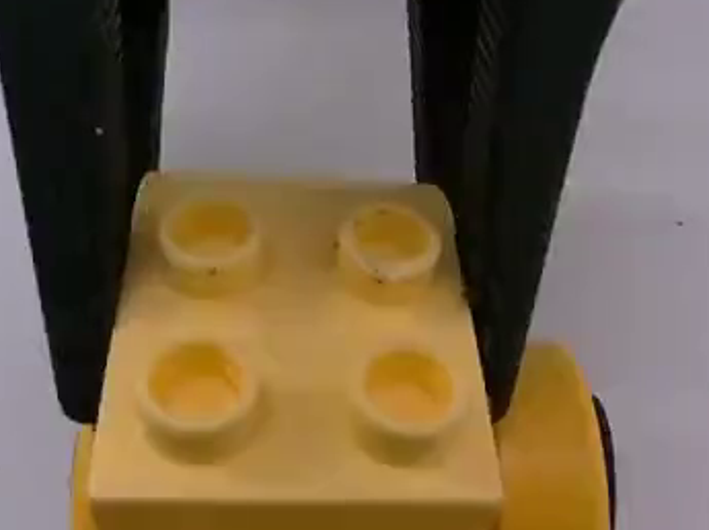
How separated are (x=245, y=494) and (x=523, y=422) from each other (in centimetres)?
3.5

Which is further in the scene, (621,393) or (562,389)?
(621,393)

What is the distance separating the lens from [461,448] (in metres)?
0.07

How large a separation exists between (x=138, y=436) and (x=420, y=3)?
0.07 metres

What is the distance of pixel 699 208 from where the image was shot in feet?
0.56

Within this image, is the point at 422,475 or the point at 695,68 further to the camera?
the point at 695,68

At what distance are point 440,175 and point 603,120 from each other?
0.10 m

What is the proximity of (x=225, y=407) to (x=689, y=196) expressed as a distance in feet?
0.44

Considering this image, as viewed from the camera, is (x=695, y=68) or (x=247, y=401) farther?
(x=695, y=68)

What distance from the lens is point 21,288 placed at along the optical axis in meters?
0.15

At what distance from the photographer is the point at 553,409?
8.9 cm

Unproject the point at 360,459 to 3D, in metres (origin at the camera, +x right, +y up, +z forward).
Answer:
(0.001, -0.017, 0.069)

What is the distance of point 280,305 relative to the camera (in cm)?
7.8

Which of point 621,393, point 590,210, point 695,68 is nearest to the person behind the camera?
point 621,393

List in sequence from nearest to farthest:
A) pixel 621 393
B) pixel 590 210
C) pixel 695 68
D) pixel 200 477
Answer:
pixel 200 477, pixel 621 393, pixel 590 210, pixel 695 68

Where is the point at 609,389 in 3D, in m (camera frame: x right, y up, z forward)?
(0.042, -0.021, 0.133)

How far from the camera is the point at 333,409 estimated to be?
0.235 ft

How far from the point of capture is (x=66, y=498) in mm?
116

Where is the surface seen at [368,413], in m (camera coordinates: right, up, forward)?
(0.001, -0.013, 0.068)

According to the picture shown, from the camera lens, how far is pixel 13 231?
0.16 meters

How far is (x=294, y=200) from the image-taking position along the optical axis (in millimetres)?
87

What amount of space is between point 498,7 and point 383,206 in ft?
0.07

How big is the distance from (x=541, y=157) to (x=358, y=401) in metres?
0.03
